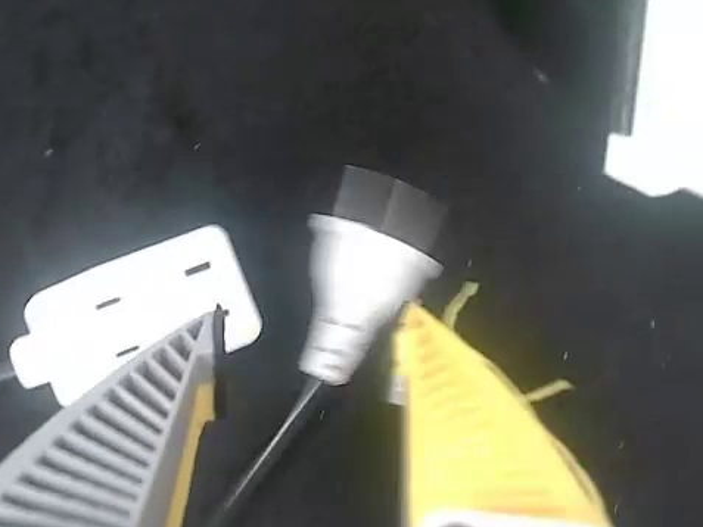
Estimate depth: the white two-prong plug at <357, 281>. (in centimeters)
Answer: That's 15.0 centimetres.
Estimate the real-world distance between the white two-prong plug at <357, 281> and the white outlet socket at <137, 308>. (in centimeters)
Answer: Around 5.3 centimetres.
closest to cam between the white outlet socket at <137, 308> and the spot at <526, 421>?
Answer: The spot at <526, 421>, I think.
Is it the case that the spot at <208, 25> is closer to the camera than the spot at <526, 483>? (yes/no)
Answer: No.
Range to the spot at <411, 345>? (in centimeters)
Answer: I'd estimate 12.2 centimetres.
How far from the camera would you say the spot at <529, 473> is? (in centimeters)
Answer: Estimated at 9.1 centimetres.
